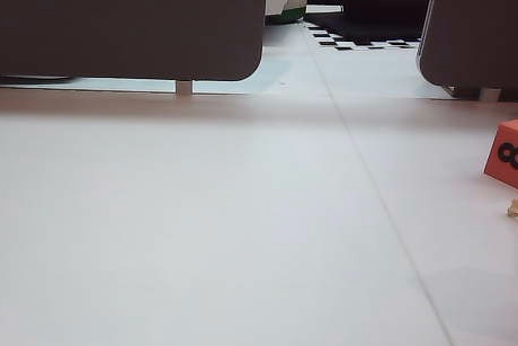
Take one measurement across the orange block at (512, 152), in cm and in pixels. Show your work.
True size ~ 6.1 cm
Endpoints: (512, 120), (512, 186)
Size in pixels = 186 - 120 = 66 px
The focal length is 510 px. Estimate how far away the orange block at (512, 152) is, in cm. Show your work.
Distance from the camera = focal length * true size / size in pixels = 510 * 6.1 / 66 = 47.1 cm
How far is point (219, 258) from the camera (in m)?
0.379
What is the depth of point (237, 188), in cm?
47.1
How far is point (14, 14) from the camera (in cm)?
64.9
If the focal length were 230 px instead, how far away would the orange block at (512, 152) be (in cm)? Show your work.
Distance from the camera = focal length * true size / size in pixels = 230 * 6.1 / 66 = 21.3 cm
